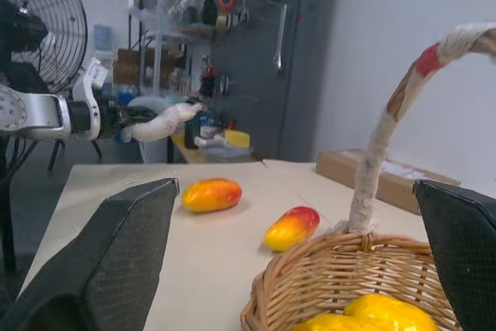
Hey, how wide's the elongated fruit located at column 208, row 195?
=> 4.8cm.
